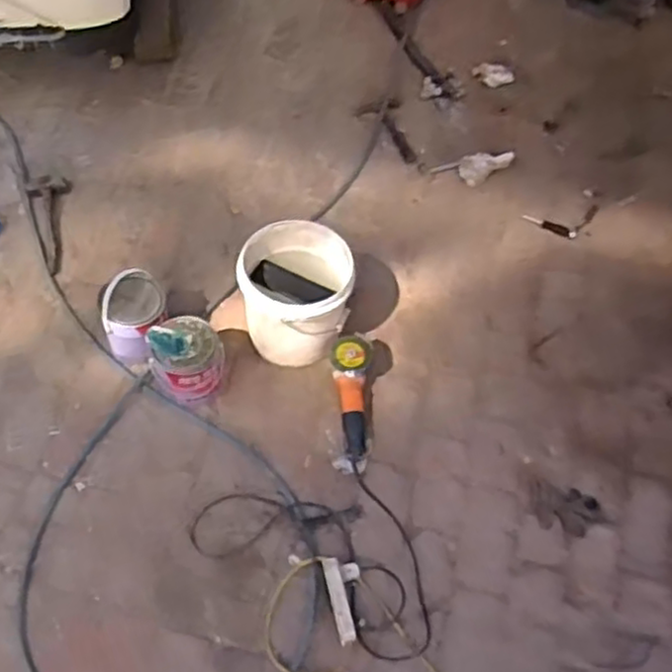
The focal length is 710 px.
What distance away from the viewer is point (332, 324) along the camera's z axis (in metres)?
1.65

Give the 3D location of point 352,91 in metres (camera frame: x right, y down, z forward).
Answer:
(0.039, -0.689, 2.215)

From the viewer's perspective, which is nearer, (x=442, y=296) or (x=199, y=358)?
(x=199, y=358)

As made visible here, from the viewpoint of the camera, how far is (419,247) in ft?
6.43

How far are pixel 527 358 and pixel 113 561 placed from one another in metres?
1.09

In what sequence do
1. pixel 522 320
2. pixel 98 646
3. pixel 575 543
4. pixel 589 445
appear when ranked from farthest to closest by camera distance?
pixel 522 320
pixel 589 445
pixel 575 543
pixel 98 646

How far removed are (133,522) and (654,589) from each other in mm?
1120

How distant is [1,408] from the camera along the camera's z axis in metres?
1.59

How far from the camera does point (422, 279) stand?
1.92 m

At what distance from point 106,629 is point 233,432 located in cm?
50.7

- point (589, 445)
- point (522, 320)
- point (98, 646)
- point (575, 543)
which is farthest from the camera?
point (522, 320)

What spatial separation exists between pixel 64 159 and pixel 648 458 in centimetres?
169.8

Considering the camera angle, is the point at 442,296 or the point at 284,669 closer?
the point at 284,669

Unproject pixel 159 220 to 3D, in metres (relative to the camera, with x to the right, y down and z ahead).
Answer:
(-0.481, -0.303, 1.971)

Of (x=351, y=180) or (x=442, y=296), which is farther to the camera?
(x=351, y=180)

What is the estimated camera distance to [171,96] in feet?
7.33

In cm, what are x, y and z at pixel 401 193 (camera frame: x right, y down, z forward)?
(17.2, -37.7, 207.3)

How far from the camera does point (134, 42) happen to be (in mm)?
2120

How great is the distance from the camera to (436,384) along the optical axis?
5.676 feet

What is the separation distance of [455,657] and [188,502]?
25.44 inches

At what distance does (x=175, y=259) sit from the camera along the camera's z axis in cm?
190.7

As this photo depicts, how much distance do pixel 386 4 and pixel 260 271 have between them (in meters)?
1.27

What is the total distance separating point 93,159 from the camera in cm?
205.7
